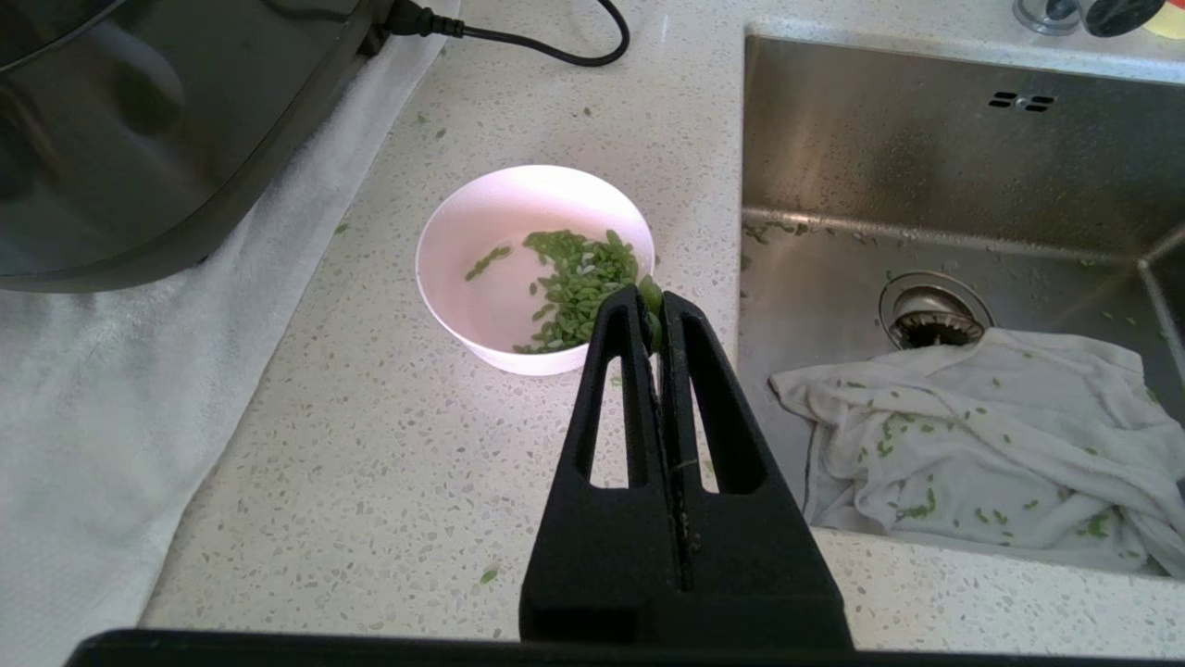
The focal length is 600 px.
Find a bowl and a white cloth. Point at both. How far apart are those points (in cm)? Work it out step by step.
Bowl: at (537, 197), depth ≈ 33.3 cm
White cloth: at (997, 446), depth ≈ 47.4 cm
Offset in the image plane ≈ 39.1 cm
Depth offset = 47.4 - 33.3 = 14.1 cm
Total distance = √(offset in the image plane² + depth offset²) = √(39.1² + 14.1²) = 41.6 cm
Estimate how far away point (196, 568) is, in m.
0.261
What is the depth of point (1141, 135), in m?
0.510
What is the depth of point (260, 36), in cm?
27.7
